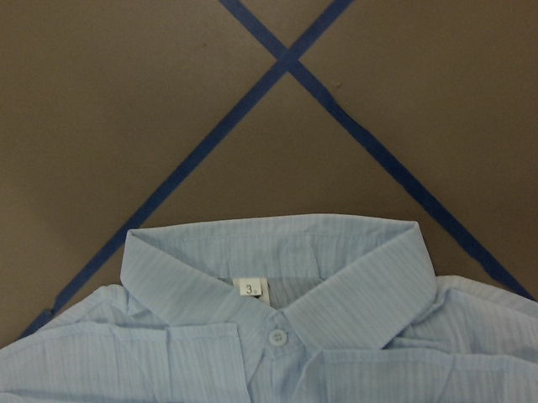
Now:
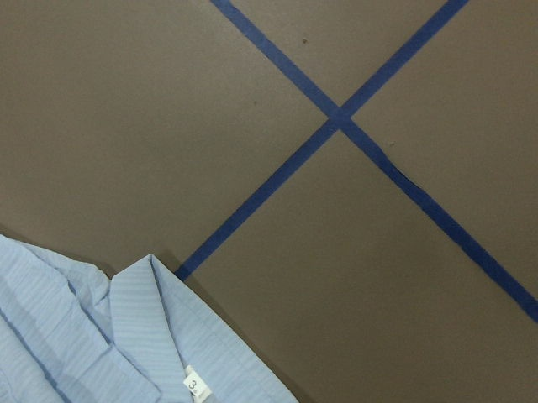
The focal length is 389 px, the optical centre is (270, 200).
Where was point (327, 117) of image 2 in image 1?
[276, 59]
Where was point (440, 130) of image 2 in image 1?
[385, 70]
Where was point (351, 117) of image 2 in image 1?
[299, 59]
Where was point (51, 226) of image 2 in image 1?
[9, 175]
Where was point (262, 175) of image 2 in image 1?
[213, 120]
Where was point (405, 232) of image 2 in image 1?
[350, 173]
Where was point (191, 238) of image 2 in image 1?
[145, 183]
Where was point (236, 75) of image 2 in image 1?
[185, 17]
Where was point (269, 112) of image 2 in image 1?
[218, 54]
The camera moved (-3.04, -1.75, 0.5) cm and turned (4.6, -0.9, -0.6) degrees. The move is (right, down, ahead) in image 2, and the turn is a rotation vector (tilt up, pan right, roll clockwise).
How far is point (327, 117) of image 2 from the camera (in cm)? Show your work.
Same point in image 1: (276, 59)
Lens distortion: small
With the camera's turn undone = (276, 59) rotated by (-4.6, 0.9, 0.6) degrees = (283, 93)
Shift in x = 283 - 327 = -44 px
Pixels from centre = 283 - 270 = 13 px
Depth = (focal length × move right - pixels from centre × move ahead) / shift = (389 × (-3.04) - 13 × 0.5) / (-44) = (-1182.56 - 6.5) / (-44) = -1189.06 / (-44) = 27.0 cm
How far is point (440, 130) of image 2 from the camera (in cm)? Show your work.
Same point in image 1: (385, 70)
Lens distortion: small
With the camera's turn undone = (385, 70) rotated by (-4.6, 0.9, 0.6) degrees = (390, 105)
Shift in x = 390 - 440 = -50 px
Pixels from centre = 390 - 270 = 120 px
Depth = (focal length × move right - pixels from centre × move ahead) / shift = (389 × (-3.04) - 120 × 0.5) / (-50) = (-1182.56 - 60) / (-50) = -1242.56 / (-50) = 24.9 cm
